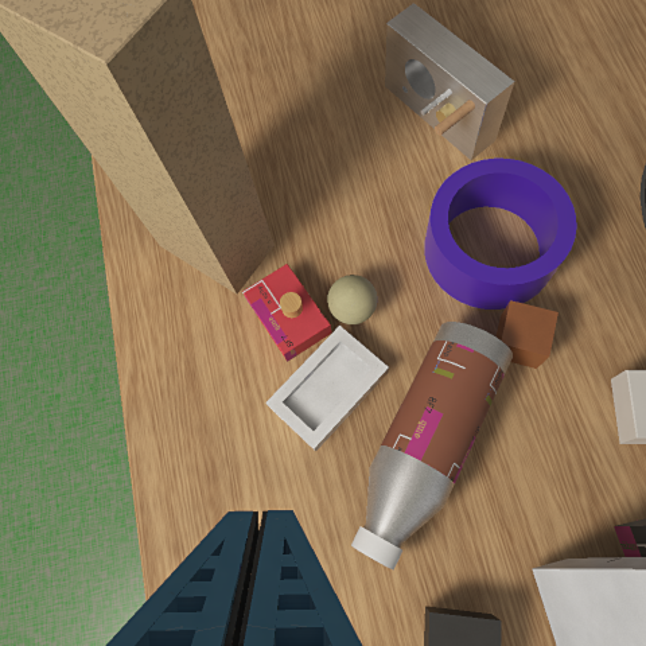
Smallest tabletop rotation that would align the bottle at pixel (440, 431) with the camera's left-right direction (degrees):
62
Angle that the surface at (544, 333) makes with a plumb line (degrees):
90
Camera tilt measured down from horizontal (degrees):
70
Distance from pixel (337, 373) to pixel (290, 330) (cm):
5
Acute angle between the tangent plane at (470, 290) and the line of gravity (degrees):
0
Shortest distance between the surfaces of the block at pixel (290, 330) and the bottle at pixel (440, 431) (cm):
7
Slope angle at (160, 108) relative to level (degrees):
90
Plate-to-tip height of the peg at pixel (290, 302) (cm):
1
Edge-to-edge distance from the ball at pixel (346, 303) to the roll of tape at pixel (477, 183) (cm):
5
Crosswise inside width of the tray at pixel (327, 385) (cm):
3
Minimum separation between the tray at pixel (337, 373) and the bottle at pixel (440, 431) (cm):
2
